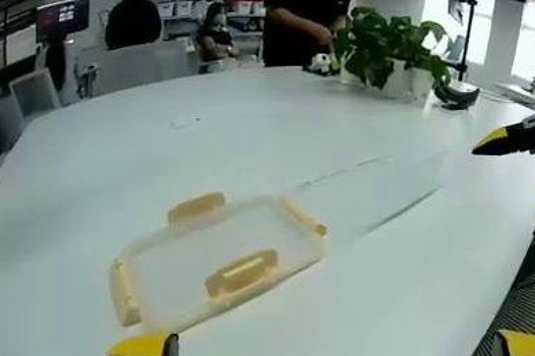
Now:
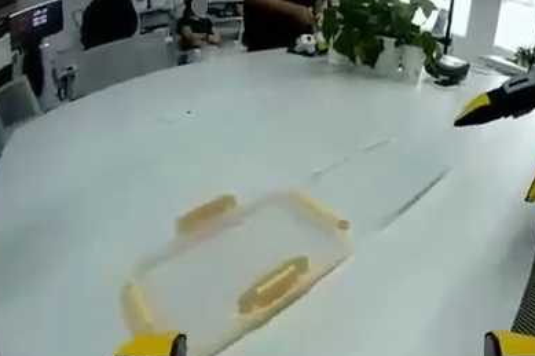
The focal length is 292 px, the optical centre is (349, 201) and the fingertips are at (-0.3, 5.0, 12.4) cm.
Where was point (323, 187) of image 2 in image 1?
[310, 195]
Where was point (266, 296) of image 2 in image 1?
[232, 281]
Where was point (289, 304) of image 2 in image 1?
[258, 294]
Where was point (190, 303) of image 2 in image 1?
[169, 285]
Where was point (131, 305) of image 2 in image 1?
[117, 282]
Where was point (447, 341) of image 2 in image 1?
[420, 347]
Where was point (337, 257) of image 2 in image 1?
[310, 258]
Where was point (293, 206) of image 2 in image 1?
[277, 210]
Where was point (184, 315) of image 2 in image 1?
[163, 295]
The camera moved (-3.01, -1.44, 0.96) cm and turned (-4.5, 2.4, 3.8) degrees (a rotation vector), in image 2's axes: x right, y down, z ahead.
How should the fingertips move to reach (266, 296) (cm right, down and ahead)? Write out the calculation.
Same point in image 1: (232, 281)
Lens distortion: too large to triangulate
Depth by eye ≈ 18.0 cm
Right of the camera ≈ -5.5 cm
Down from the camera ≈ 6.2 cm
From the fingertips = (right, down, depth) − fingertips = (-5.5, 6.2, 18.0) − (-0.3, 5.0, 12.4) = (-5.2, 1.2, 5.6) cm
If I closed now, would that point be between the fingertips? no
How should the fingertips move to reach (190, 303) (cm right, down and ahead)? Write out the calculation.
Same point in image 1: (169, 285)
Lens distortion: too large to triangulate
Depth by eye ≈ 18.3 cm
Right of the camera ≈ -11.8 cm
Down from the camera ≈ 7.5 cm
From the fingertips = (right, down, depth) − fingertips = (-11.8, 7.5, 18.3) − (-0.3, 5.0, 12.4) = (-11.5, 2.5, 5.9) cm
If I closed now, would that point be between the fingertips? no
